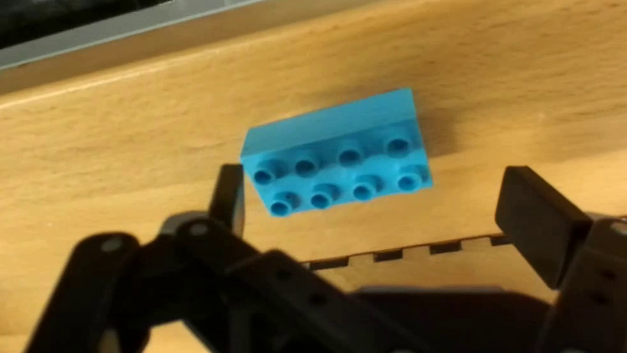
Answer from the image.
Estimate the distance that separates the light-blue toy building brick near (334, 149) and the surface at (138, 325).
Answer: Roughly 86 millimeters.
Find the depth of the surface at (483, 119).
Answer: Roughly 188 millimeters.
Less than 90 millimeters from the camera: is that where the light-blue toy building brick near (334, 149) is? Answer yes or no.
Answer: No.
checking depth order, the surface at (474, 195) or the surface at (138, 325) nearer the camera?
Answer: The surface at (138, 325).
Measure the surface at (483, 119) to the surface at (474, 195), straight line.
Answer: Roughly 40 millimeters.
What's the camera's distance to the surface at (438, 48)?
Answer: Roughly 170 millimeters.
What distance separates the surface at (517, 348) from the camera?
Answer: Roughly 84 millimeters.
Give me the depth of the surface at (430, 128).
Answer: Roughly 192 millimeters.
